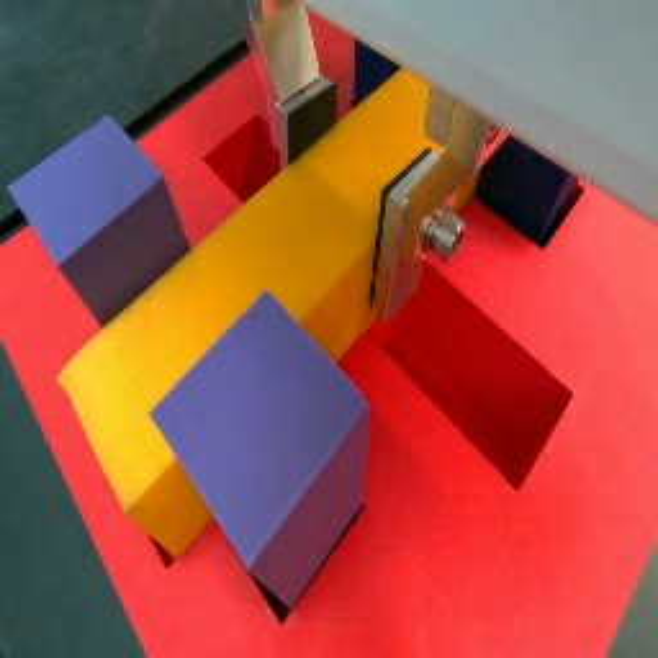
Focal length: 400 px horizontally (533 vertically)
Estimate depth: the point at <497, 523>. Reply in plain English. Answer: 4.6 inches or so.
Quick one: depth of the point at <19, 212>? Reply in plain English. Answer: It's roughly 10.1 inches from the lens.
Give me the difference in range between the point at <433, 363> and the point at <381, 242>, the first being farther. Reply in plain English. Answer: Estimated 2.4 inches.
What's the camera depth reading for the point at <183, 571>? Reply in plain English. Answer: I'd estimate 4.6 inches.
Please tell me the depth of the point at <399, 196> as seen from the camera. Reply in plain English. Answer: Looks like 4.2 inches.
